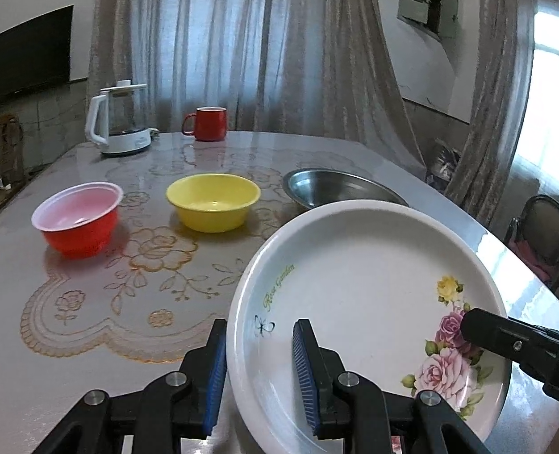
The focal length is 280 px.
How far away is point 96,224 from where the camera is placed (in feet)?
0.745

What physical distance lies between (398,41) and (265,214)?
7.939 ft

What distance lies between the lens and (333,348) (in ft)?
0.404

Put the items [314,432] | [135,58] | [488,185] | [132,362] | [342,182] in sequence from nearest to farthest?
[314,432], [132,362], [342,182], [135,58], [488,185]

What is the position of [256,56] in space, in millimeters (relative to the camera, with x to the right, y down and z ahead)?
(-129, -1133, 1553)

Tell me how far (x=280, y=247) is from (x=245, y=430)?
11.7 cm

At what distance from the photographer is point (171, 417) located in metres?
0.054

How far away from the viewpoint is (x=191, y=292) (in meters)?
0.233

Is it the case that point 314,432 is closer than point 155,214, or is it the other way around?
point 314,432

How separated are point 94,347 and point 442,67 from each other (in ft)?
10.145

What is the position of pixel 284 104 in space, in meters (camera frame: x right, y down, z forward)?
(0.046, -0.849, 1.757)

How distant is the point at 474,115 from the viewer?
5.961 ft

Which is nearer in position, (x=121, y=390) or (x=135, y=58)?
(x=121, y=390)

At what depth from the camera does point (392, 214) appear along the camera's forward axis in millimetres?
152

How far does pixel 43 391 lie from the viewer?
0.373 ft

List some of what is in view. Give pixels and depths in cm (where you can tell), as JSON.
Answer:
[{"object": "red mug", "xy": [207, 123], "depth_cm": 66.0}, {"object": "white kettle", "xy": [120, 125], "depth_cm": 52.6}, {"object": "yellow bowl", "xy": [214, 201], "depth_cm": 37.8}, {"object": "red bowl", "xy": [78, 219]}, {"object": "lace-patterned tabletop", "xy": [156, 281]}]

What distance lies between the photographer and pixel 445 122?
92.18 inches

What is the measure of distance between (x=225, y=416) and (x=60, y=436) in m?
0.126
